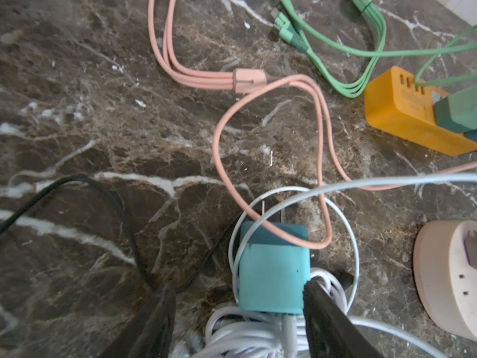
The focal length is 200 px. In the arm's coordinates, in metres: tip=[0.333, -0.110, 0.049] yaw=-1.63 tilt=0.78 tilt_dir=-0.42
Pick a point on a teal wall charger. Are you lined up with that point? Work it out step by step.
Teal wall charger: pixel (275, 279)
Going straight down, the gripper lands at: (216, 278)
Gap right in the image ≈ 0.025 m
Gap up in the image ≈ 0.003 m
Image right, in the arm's axes = (cos(yaw), sin(yaw)) = (cos(-1.63), sin(-1.63)) = (-0.059, -0.998)
Image up, in the arm's axes = (-sin(yaw), cos(yaw)) = (0.998, -0.059)
Move = gap right * image right + gap up * image up = 0.025 * (-0.059, -0.998) + 0.003 * (0.998, -0.059) = (0.002, -0.025) m
Target = tip + move = (0.333, -0.110) + (0.002, -0.025) = (0.335, -0.135) m
Length of the move = sqrt(0.002^2 + (-0.025)^2) = 0.025 m
Lined up (within 0.02 m)? 0.025 >= 0.02, so no
